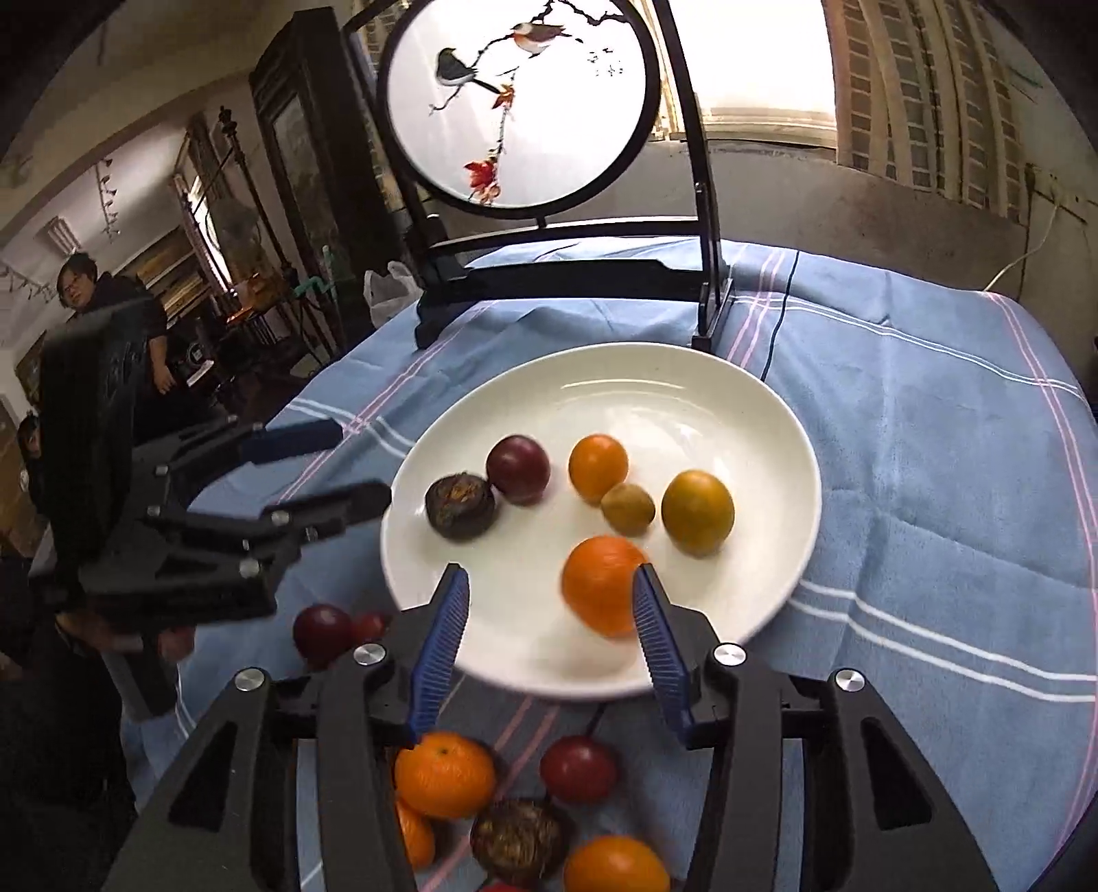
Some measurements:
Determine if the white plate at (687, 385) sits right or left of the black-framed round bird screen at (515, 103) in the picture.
Right
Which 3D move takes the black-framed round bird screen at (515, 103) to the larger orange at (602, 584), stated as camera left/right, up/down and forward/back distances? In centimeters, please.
Right 5.4cm; down 38.7cm; back 12.2cm
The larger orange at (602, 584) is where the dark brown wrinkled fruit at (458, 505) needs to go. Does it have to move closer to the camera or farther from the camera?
Closer
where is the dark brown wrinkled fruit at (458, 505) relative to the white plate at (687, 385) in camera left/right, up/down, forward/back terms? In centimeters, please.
Left 15.0cm; down 8.0cm; back 4.2cm
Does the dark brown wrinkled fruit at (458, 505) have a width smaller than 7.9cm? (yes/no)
Yes
